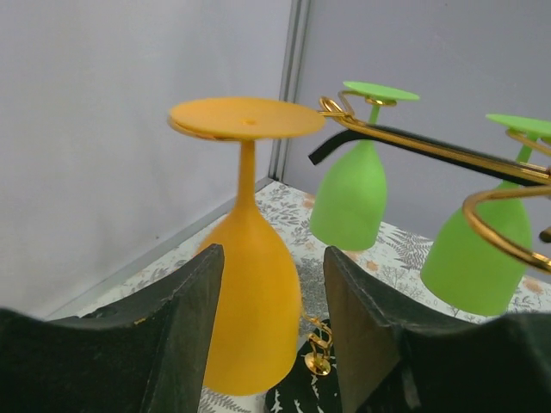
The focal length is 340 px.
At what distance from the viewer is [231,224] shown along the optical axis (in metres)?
0.192

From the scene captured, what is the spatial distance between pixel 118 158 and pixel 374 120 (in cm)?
30.3

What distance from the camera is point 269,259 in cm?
19.7

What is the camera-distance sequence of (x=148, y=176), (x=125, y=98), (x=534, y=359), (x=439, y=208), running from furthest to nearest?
(x=439, y=208), (x=148, y=176), (x=125, y=98), (x=534, y=359)

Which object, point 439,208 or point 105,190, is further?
point 439,208

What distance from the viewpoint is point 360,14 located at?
602 mm

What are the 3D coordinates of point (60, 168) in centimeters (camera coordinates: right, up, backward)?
(-22.8, 4.5, -34.9)

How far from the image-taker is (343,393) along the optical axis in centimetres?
10.9

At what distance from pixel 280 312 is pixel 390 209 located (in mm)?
579

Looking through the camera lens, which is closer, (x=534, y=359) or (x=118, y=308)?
(x=534, y=359)

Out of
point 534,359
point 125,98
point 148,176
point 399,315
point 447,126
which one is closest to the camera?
point 534,359

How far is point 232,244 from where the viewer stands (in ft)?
0.625

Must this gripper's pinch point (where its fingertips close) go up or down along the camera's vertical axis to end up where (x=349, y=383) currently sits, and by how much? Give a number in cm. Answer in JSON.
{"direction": "down", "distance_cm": 3.3}

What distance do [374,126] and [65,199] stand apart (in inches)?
13.16

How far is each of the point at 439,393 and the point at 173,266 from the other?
468 mm

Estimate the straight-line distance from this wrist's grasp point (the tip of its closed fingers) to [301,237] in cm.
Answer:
43.8

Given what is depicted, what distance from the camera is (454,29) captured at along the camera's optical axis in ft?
1.791

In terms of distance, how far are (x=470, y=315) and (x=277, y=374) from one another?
14.71 inches

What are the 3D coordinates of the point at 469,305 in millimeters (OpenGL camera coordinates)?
(179, -88, -309)

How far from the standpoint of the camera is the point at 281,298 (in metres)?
0.204

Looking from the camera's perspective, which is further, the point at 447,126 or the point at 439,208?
the point at 439,208

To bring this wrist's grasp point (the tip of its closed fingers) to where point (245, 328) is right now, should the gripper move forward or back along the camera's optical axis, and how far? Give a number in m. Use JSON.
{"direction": "forward", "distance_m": 0.046}

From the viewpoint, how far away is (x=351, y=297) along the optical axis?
0.097 meters

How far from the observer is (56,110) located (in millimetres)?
323

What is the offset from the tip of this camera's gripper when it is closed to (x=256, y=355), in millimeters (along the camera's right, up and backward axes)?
(-9, -70, -55)

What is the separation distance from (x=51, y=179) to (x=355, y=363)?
0.368 meters

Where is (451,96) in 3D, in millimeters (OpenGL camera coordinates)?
(308, 202, -586)
